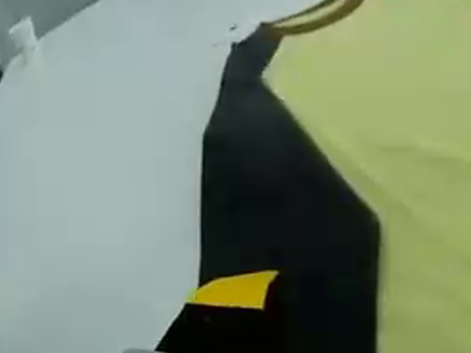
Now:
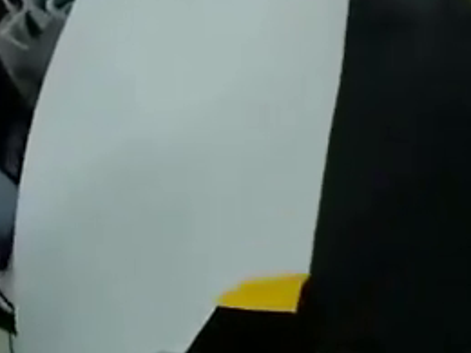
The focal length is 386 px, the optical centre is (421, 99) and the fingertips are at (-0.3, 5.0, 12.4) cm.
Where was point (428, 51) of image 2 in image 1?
[276, 228]
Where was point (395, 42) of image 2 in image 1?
[247, 214]
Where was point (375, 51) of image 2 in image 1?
[229, 225]
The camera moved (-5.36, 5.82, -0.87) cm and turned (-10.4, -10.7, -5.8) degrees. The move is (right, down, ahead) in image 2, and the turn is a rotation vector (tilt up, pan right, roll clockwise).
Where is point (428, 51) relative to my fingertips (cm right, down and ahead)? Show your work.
In image 1: (276, 228)
Lens distortion: too large to triangulate
Depth by eye ~ 23.7 cm
Right of the camera = (x - centre x) * depth / focal length = (428 - 421) * 23.7 / 386 = 0.4 cm
Down from the camera = (y - centre y) * depth / focal length = (51 - 99) * 23.7 / 386 = -2.9 cm
From the fingertips = (right, down, depth) - fingertips = (0.4, -2.9, 23.7) - (-0.3, 5.0, 12.4) = (0.7, -7.9, 11.3) cm
Would closing now pinch that exact spot? no
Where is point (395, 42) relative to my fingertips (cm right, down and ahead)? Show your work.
In image 1: (247, 214)
Lens distortion: too large to triangulate
Depth by eye ~ 24.5 cm
Right of the camera = (x - centre x) * depth / focal length = (395 - 421) * 24.5 / 386 = -1.7 cm
Down from the camera = (y - centre y) * depth / focal length = (42 - 99) * 24.5 / 386 = -3.6 cm
From the fingertips = (right, down, depth) - fingertips = (-1.7, -3.6, 24.5) - (-0.3, 5.0, 12.4) = (-1.4, -8.6, 12.1) cm
Would closing now pinch that exact spot? no
